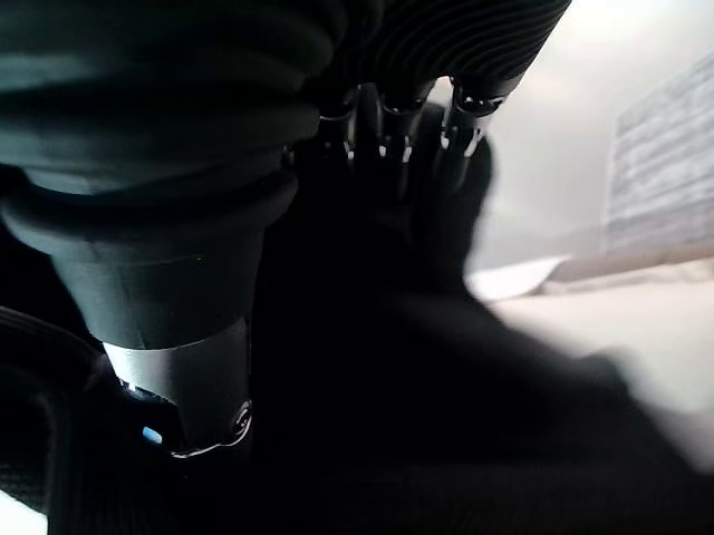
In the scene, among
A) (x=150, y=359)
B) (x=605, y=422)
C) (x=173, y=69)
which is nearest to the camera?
(x=173, y=69)

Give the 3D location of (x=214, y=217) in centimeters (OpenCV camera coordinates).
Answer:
(-1.9, -1.0, 5.2)

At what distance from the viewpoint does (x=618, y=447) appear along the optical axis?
0.12 meters

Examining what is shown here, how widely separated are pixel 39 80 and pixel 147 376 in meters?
0.05

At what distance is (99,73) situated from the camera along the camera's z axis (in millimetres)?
39

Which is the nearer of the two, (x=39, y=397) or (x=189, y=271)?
(x=189, y=271)

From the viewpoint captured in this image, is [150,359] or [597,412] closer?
[150,359]

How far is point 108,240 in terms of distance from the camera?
0.05 m

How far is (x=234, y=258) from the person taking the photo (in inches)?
2.39

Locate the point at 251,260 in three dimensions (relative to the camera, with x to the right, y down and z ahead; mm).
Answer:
(-17, -4, 65)

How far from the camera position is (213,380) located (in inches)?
2.89

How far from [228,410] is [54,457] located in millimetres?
35

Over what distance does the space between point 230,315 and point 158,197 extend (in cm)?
2.6

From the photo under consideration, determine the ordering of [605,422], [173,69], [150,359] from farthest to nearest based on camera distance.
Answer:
[605,422] → [150,359] → [173,69]

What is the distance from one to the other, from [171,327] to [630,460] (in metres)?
0.14

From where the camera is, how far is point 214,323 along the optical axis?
0.219ft

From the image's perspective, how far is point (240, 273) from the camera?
0.07 m

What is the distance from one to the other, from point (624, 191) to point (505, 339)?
110.9cm

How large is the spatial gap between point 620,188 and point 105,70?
1.25 m

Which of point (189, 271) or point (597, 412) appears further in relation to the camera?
point (597, 412)

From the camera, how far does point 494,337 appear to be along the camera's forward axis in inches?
5.71

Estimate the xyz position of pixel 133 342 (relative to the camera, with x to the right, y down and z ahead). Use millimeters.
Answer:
(-38, 11, 63)

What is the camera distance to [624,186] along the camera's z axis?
3.170ft
